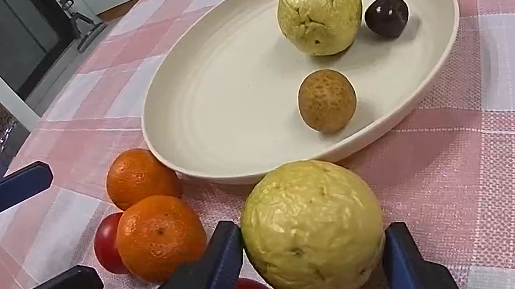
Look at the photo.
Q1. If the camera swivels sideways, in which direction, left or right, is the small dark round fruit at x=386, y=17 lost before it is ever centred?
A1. left

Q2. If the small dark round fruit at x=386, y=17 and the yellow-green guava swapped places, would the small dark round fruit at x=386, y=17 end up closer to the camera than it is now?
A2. yes

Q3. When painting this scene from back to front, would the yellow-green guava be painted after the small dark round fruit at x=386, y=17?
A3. yes

